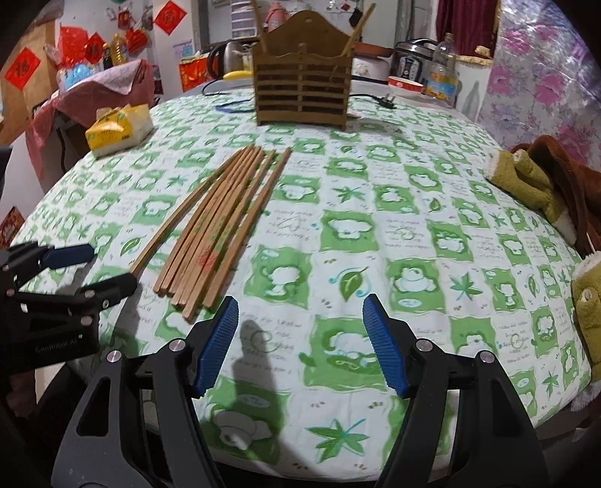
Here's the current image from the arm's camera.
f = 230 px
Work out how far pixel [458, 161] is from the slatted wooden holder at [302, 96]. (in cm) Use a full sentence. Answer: The actual distance between pixel [458, 161] and the slatted wooden holder at [302, 96] is close to 25.4 cm.
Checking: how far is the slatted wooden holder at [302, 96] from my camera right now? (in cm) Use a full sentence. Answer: The slatted wooden holder at [302, 96] is at a depth of 29.4 cm.
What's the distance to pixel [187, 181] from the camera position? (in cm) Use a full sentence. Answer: From the viewpoint of this photo, pixel [187, 181] is 22.6 cm away.
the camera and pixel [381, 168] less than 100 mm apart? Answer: No.
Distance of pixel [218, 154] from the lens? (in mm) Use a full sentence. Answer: The range from the camera to pixel [218, 154] is 263 mm.
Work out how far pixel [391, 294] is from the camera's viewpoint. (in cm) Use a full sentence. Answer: Pixel [391, 294] lies at roughly 14.0 cm from the camera.
